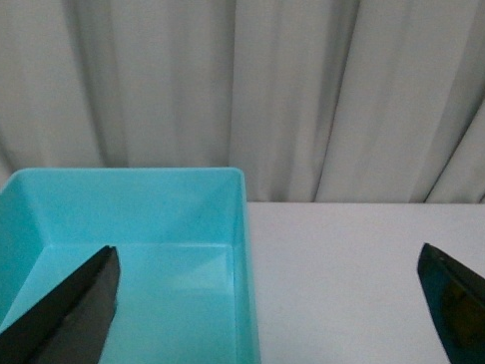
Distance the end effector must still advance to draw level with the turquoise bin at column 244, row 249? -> ~6.5 in.
